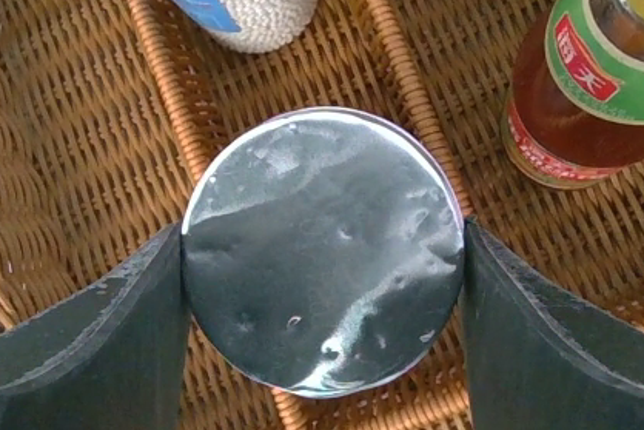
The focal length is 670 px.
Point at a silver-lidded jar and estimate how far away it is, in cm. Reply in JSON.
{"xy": [324, 250], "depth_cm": 12.8}
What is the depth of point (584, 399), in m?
0.073
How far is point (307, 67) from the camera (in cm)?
30.5
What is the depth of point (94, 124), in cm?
31.7
